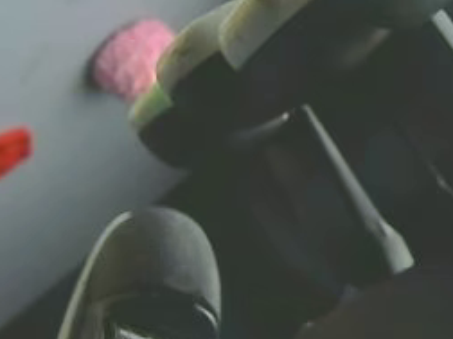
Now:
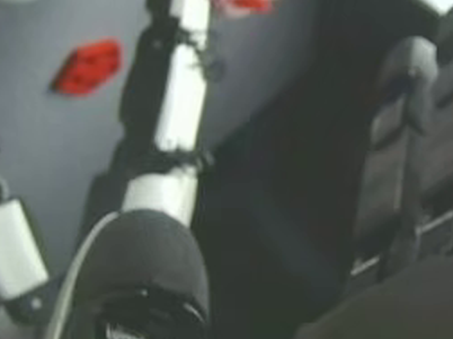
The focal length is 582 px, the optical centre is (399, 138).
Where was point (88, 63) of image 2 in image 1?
out of view
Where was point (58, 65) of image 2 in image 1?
out of view
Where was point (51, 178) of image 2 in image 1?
out of view
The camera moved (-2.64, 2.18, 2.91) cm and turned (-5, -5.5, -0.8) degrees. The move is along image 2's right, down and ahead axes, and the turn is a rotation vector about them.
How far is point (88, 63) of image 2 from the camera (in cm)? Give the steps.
In image 1: out of view, so can't triangulate
Estimated depth ≈ 39.3 cm
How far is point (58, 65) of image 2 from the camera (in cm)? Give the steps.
In image 1: out of view, so can't triangulate
Estimated depth ≈ 37.9 cm
